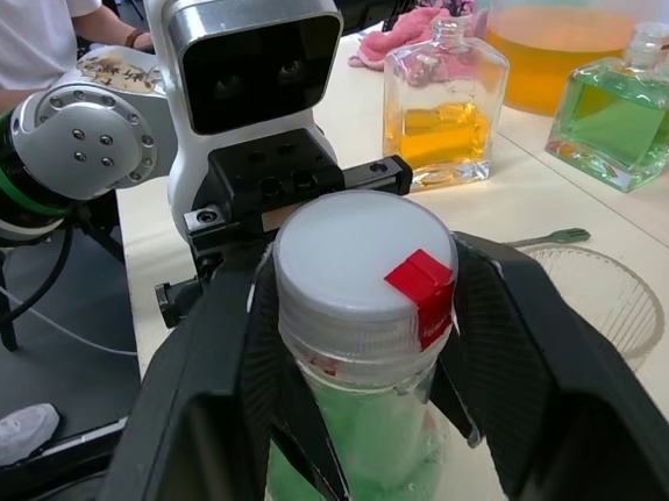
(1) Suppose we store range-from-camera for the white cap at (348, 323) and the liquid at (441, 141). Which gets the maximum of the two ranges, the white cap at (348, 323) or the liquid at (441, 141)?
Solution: the liquid
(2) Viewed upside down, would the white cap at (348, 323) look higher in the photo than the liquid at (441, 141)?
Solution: yes
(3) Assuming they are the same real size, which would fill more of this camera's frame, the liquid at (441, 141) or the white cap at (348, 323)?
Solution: the white cap
